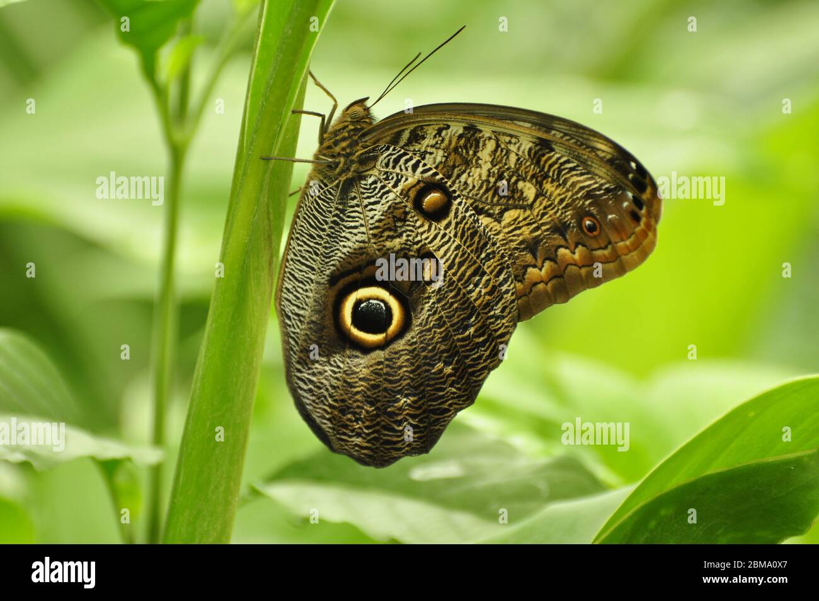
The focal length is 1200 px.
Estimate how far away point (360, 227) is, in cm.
30.2
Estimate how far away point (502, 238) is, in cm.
30.3
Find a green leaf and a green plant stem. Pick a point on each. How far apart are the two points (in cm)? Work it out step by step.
Green leaf: at (431, 490), depth ≈ 30.8 cm
Green plant stem: at (172, 215), depth ≈ 30.1 cm
Difference in the image plane ≈ 9.6 cm
Depth difference = 30.8 - 30.1 = 0.7 cm
Distance = sqrt(difference in the image plane^2 + depth difference^2) = sqrt(9.6^2 + 0.7^2) = 9.6 cm
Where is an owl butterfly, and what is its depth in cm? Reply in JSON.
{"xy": [479, 248], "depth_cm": 30.2}
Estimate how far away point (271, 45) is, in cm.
23.1
